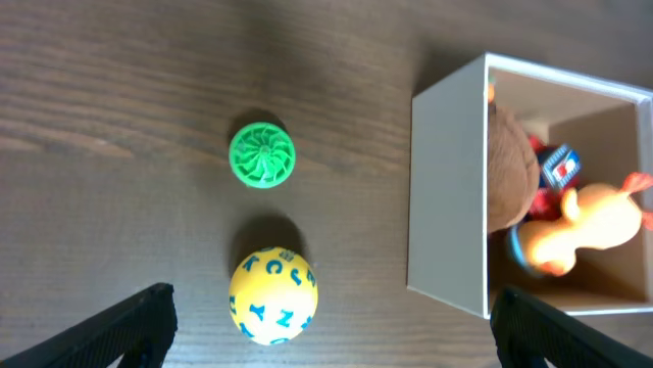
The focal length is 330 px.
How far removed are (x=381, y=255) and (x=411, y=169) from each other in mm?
89

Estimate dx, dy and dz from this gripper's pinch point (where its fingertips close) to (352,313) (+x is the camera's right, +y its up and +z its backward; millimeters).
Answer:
(22, -81, -201)

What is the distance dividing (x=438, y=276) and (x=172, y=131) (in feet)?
0.808

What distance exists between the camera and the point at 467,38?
36.5 cm

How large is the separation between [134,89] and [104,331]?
0.786ft

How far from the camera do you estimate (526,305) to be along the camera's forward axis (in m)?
0.077

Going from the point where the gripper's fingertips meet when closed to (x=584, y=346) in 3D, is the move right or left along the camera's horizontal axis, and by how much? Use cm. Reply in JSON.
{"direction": "right", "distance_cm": 4.9}

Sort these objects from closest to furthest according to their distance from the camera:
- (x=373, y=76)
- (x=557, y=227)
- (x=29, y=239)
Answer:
(x=29, y=239), (x=557, y=227), (x=373, y=76)

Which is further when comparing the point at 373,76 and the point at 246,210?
the point at 373,76

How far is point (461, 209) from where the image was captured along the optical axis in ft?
0.831

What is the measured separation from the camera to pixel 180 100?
0.268 m

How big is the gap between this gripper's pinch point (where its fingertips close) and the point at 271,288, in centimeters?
13.2

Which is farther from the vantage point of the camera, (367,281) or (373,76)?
(373,76)

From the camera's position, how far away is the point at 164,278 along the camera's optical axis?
0.254 metres

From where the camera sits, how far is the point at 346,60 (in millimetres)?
317

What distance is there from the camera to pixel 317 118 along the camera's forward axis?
30.3 centimetres

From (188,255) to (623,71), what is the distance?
57.8 cm

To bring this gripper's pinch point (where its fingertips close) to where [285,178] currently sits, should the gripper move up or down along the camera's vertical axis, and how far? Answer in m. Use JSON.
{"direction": "up", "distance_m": 0.039}

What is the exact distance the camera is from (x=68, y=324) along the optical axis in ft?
0.762

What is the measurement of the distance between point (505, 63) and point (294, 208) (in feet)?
0.663

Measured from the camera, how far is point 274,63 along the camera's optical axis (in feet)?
0.968

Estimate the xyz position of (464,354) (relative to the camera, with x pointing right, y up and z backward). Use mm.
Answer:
(135, -169, -328)

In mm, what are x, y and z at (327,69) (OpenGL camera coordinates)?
(-2, 108, -310)

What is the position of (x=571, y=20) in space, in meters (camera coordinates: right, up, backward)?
(0.310, 0.209, -0.419)

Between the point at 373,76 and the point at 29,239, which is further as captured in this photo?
the point at 373,76

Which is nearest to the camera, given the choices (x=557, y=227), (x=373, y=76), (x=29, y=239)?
(x=29, y=239)
